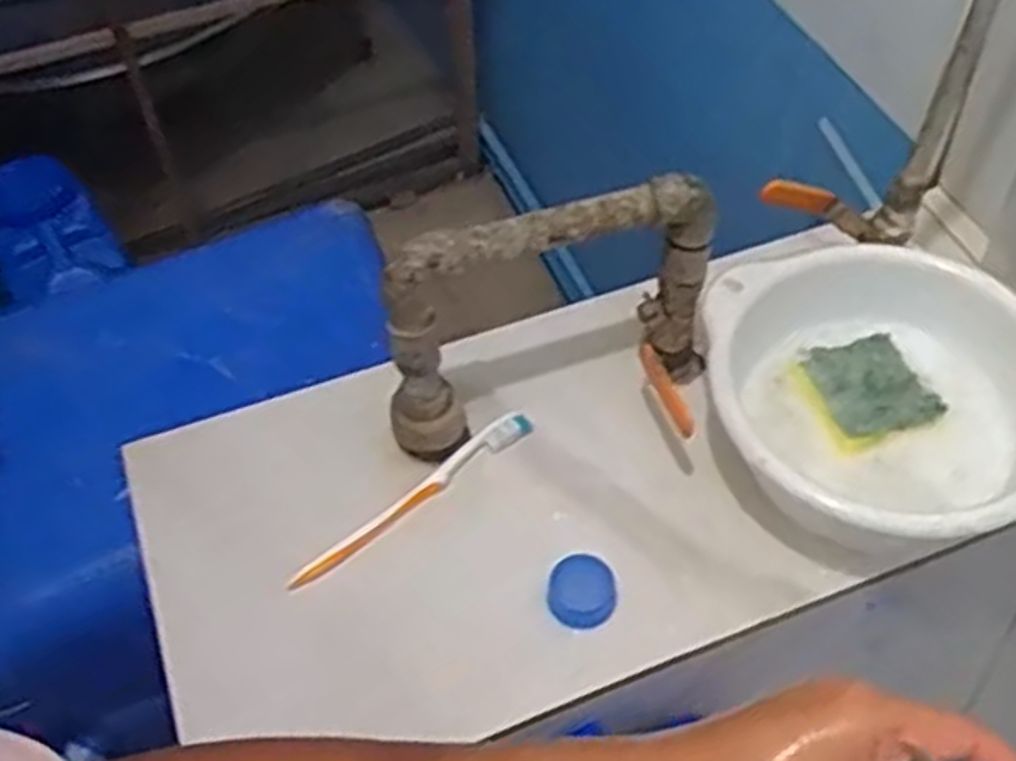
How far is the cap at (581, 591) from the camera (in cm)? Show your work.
Edges: (581, 552), (581, 630)
Physical size ~ 4.4 cm
Size in pixels = 630 - 552 = 78 px
Focal length ~ 1080 px
Distance = focal length * physical size / size in pixels = 1080 * 4.4 / 78 = 60.9 cm
